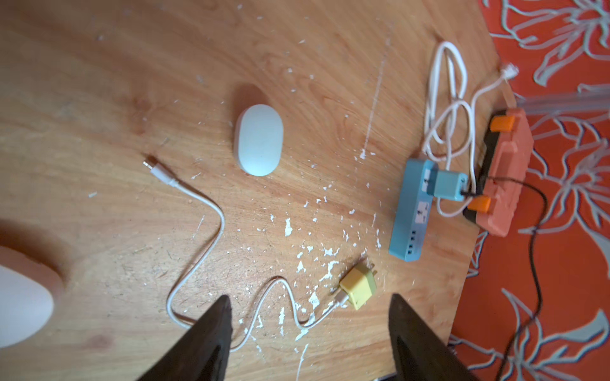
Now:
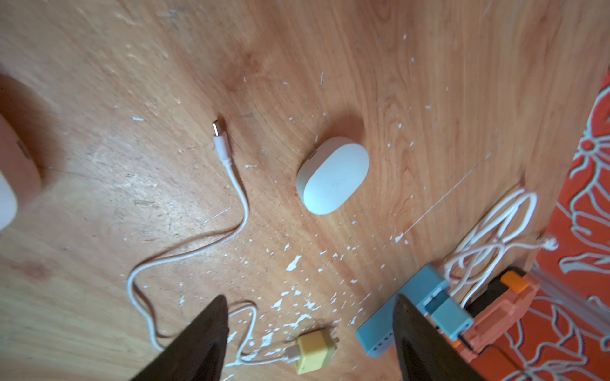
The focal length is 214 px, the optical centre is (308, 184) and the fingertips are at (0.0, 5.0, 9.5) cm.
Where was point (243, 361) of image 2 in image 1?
[306, 327]
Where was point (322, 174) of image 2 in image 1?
[247, 144]
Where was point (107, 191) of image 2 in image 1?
[108, 257]
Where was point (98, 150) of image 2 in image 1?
[82, 232]
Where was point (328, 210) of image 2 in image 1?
[273, 167]
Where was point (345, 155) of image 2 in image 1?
[253, 119]
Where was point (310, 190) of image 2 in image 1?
[247, 161]
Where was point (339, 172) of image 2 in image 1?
[258, 134]
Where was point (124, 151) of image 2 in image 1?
[99, 222]
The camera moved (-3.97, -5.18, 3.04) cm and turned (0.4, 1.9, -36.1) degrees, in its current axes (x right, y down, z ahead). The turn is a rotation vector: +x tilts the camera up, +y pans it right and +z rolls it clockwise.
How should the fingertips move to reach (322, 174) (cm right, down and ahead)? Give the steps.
In image 1: (247, 144)
Lens distortion: small
Without the rotation = (247, 144) rotated by (-0.4, -1.9, 36.1) degrees = (275, 115)
Disparity in y = 115 - 174 = -59 px
Pixels from centre = 115 - 184 = -69 px
Depth = (focal length · move down - pixels from centre · move ahead) / disparity = (214 · (-5.18) - (-69) · 3.04) / (-59) = (-1108.52 - (-209.76)) / (-59) = -898.76 / (-59) = 15.2 cm
Right of the camera = (x - centre x) · depth / focal length = (322 - 308) · 15.2 / 214 = 1.0 cm
Down from the camera = (y - centre y) · depth / focal length = (174 - 184) · 15.2 / 214 = -0.7 cm
Offset = (right, down, depth) - fingertips = (1.0, -0.7, 15.2) - (0.0, 5.0, 9.5) = (1.0, -5.7, 5.7) cm
Between the fingers? no
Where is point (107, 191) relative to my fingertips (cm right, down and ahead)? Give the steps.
In image 1: (108, 257)
Lens distortion: small
Without the rotation = (108, 257) rotated by (-0.4, -1.9, 36.1) degrees = (89, 122)
Disparity in y = 122 - 191 = -69 px
Pixels from centre = 122 - 184 = -62 px
Depth = (focal length · move down - pixels from centre · move ahead) / disparity = (214 · (-5.18) - (-62) · 3.04) / (-69) = (-1108.52 - (-188.48)) / (-69) = -920.04 / (-69) = 13.3 cm
Right of the camera = (x - centre x) · depth / focal length = (107 - 308) · 13.3 / 214 = -12.5 cm
Down from the camera = (y - centre y) · depth / focal length = (191 - 184) · 13.3 / 214 = 0.4 cm
Offset = (right, down, depth) - fingertips = (-12.5, 0.4, 13.3) - (0.0, 5.0, 9.5) = (-12.5, -4.6, 3.8) cm
Between the fingers? no
